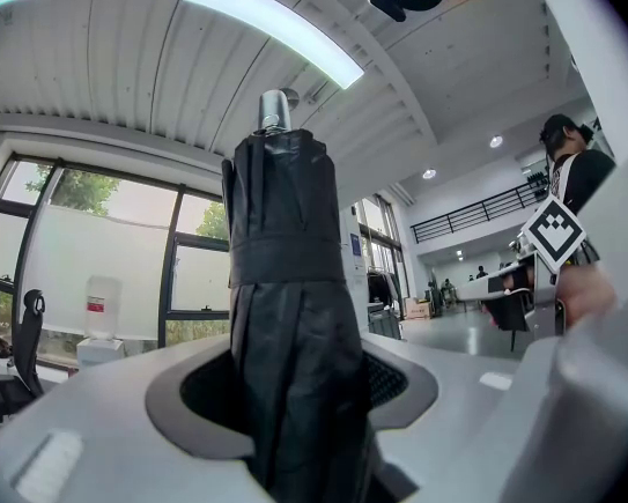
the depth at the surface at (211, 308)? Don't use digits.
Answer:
one hundred sixty-nine centimetres
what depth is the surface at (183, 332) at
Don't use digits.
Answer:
one hundred forty-four centimetres
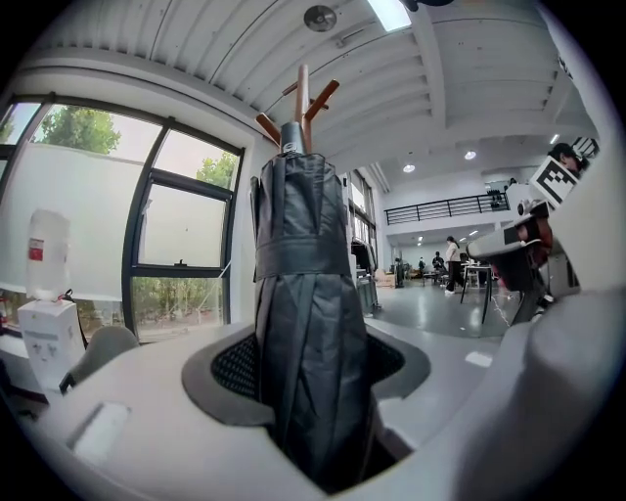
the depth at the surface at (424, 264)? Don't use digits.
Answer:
six hundred fifteen centimetres
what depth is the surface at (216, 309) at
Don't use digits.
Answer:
one hundred thirty-three centimetres
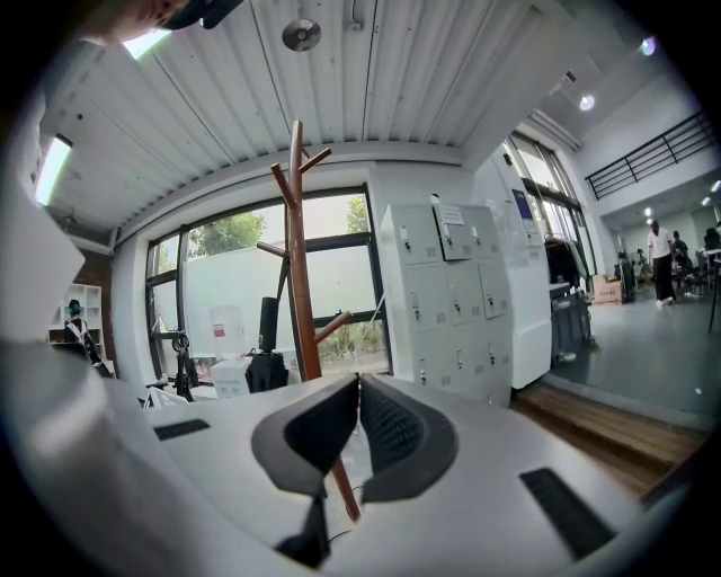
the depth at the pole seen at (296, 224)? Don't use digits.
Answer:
thirty-two centimetres
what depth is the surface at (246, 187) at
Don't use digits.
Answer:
one hundred forty-six centimetres
